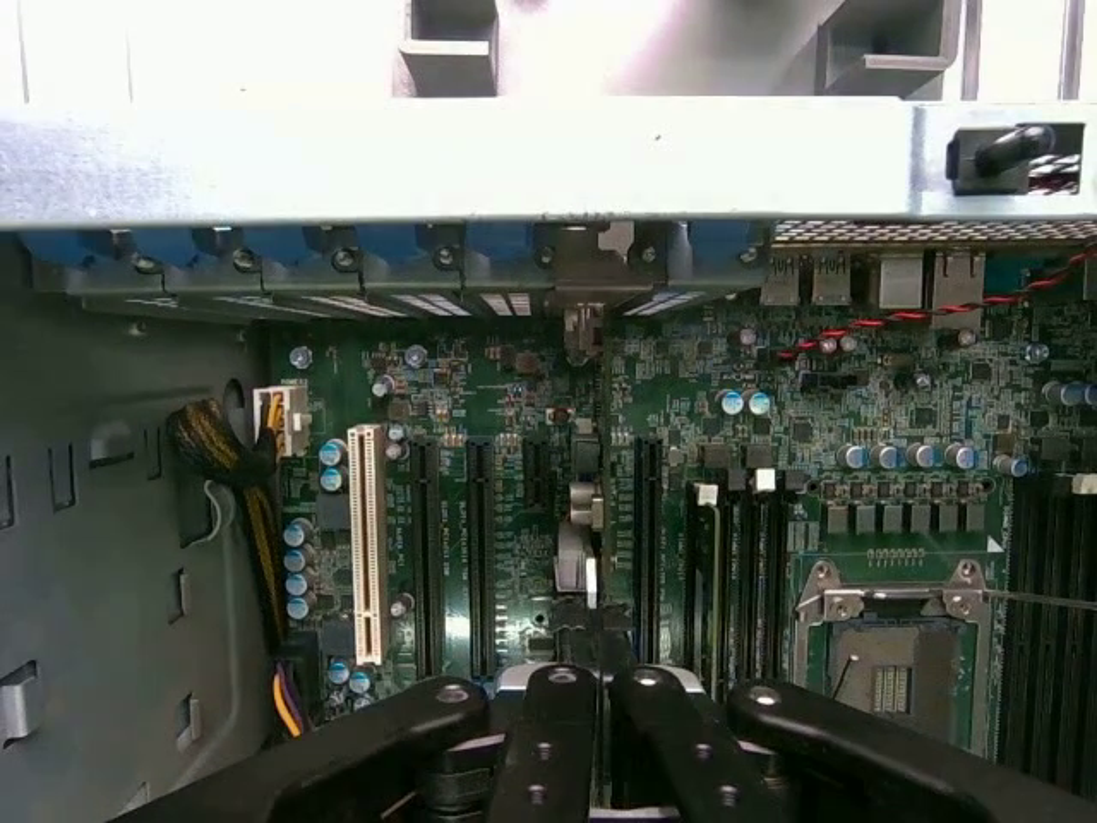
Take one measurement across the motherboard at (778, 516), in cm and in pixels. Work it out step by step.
True size ≈ 30.0 cm
Edges: (282, 499), (1084, 528)
Size in the image = √((1084 - 282)² + (528 - 499)²) = 803 px
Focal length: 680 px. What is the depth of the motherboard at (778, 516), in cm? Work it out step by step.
Distance from the camera = focal length · true size / size in the image = 680 · 30.0 / 803 = 25.4 cm
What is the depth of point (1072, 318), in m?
0.248
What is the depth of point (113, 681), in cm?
16.5
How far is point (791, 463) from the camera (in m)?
0.251
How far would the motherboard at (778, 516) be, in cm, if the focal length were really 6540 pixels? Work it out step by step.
Distance from the camera = focal length · true size / size in the image = 6540 · 30.0 / 803 = 244.3 cm
